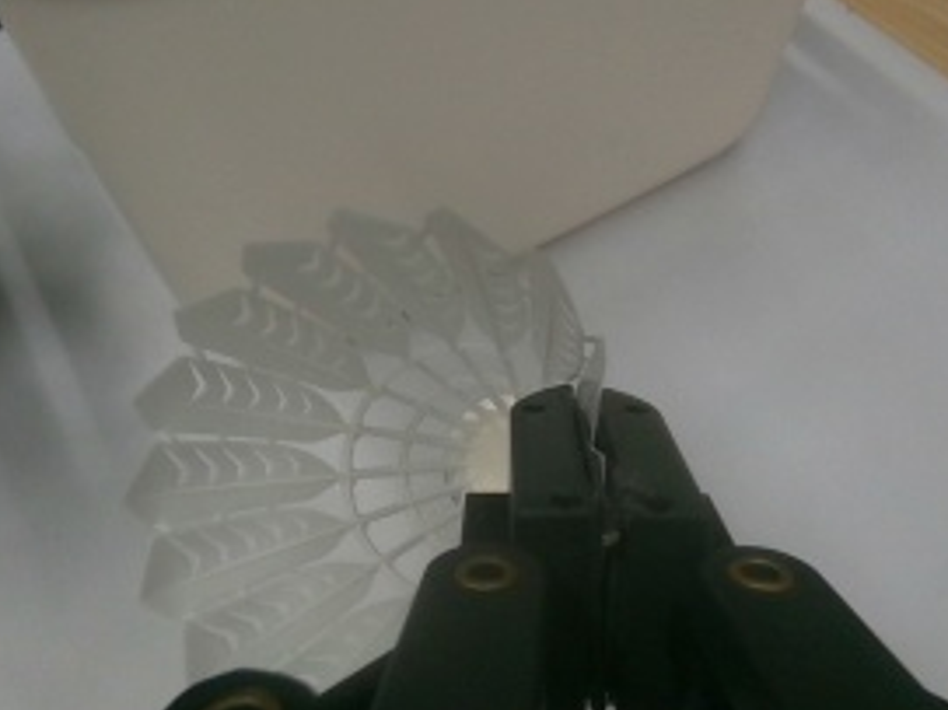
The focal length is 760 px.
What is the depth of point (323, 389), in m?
0.164
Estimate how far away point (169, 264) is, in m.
0.210
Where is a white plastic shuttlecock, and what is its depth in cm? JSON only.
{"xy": [327, 410], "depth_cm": 16.5}
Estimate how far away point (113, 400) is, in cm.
26.2
